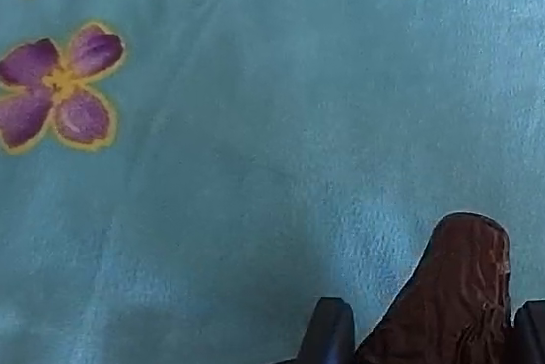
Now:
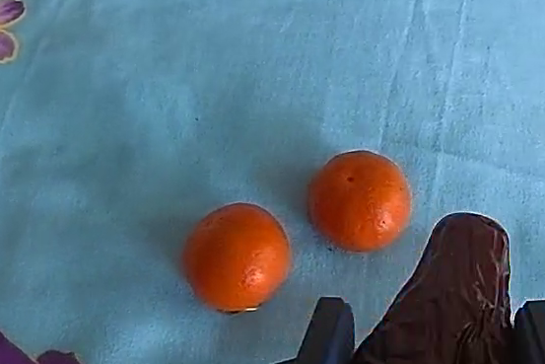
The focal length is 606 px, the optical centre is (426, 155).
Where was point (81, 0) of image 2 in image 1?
[219, 47]
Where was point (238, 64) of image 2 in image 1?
[477, 187]
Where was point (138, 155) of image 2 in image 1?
hidden
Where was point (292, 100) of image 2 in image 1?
out of view
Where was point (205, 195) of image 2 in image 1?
out of view
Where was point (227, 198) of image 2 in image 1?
out of view
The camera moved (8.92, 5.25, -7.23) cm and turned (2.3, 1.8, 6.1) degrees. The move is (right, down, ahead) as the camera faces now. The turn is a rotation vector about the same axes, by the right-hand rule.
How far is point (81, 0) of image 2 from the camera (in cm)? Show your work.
In image 1: (219, 47)
Lens distortion: too large to triangulate
Depth by eye ≈ 23.5 cm
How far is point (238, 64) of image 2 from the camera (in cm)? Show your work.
In image 1: (477, 187)
Lens distortion: too large to triangulate
Depth by eye ≈ 24.3 cm
